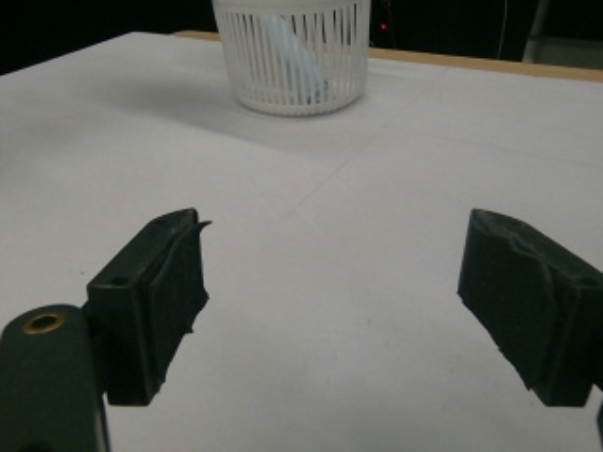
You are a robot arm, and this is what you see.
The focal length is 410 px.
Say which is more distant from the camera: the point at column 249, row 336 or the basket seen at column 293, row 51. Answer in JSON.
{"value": "basket seen at column 293, row 51"}
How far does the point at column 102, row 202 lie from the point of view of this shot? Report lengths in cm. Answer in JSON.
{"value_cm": 26.5}
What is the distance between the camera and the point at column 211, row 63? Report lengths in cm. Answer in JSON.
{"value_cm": 48.2}
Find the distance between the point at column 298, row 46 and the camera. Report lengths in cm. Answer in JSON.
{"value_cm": 30.0}
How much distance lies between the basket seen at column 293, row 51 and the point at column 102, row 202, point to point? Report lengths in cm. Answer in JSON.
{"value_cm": 17.2}
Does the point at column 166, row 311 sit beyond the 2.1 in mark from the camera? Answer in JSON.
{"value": true}
